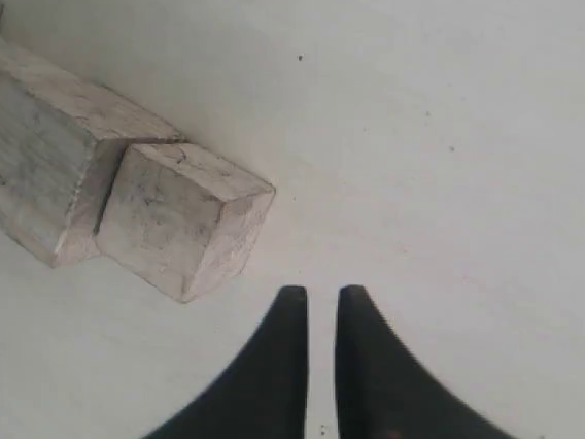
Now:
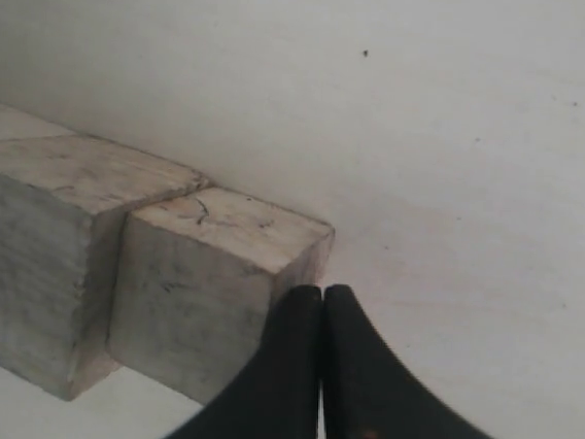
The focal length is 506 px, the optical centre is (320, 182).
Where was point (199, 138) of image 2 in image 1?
[186, 104]
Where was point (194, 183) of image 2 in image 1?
[173, 138]
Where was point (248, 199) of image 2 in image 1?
[216, 156]
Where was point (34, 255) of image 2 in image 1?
[53, 160]
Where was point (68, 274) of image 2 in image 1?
[76, 178]
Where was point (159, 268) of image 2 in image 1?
[142, 187]
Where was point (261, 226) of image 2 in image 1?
[222, 174]
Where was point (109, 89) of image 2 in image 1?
[122, 54]
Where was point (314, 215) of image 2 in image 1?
[264, 177]
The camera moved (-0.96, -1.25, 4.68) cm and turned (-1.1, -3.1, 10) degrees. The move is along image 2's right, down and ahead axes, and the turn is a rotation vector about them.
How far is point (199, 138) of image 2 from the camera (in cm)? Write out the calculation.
Same point in image 1: (186, 104)
Lens distortion: small
Corrected for the turn = (186, 104) rotated by (1.1, 3.1, -10) degrees = (202, 117)
Shift in y = 117 - 138 = -21 px
Pixels from centre = 117 - 182 = -65 px
Depth = (focal length * move down - pixels from centre * move ahead) / shift = (506 * (-1.25) - (-65) * 4.68) / (-21) = (-632.5 - (-304.2)) / (-21) = -328.3 / (-21) = 15.6 cm
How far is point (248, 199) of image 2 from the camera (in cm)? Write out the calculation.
Same point in image 1: (216, 156)
Lens distortion: small
Corrected for the turn = (216, 156) rotated by (1.1, 3.1, -10) degrees = (240, 163)
Shift in y = 163 - 199 = -36 px
Pixels from centre = 163 - 182 = -19 px
Depth = (focal length * move down - pixels from centre * move ahead) / shift = (506 * (-1.25) - (-19) * 4.68) / (-36) = (-632.5 - (-88.92)) / (-36) = -543.58 / (-36) = 15.1 cm
